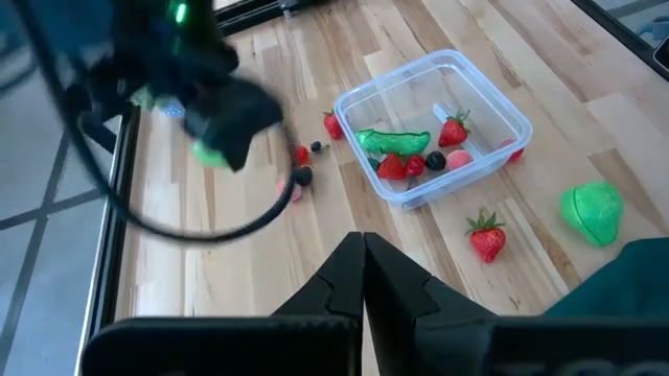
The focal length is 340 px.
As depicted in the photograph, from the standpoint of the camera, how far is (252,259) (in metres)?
0.406

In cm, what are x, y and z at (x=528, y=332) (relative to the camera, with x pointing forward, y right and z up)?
(3.5, 2.0, -1.5)

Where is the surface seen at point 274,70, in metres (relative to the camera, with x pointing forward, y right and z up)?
(0.589, -0.110, 0.211)

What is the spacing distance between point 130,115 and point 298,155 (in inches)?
13.82

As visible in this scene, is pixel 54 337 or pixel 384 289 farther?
pixel 54 337

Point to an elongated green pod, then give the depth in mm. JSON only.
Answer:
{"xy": [394, 140], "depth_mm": 419}

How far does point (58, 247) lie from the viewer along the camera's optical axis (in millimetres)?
1750

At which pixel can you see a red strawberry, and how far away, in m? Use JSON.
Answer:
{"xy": [488, 237], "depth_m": 0.326}

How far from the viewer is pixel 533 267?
32.6 centimetres

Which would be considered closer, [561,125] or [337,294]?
[337,294]

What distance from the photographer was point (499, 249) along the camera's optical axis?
1.066ft

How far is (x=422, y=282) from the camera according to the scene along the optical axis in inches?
2.77

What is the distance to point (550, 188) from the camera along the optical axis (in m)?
0.361

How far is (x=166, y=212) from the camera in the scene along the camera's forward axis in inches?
18.84

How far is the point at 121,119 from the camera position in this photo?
0.596 metres

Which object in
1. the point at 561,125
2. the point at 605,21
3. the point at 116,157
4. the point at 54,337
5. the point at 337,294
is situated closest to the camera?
the point at 337,294

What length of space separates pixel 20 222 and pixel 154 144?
2033mm

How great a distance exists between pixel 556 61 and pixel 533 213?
23.6 centimetres
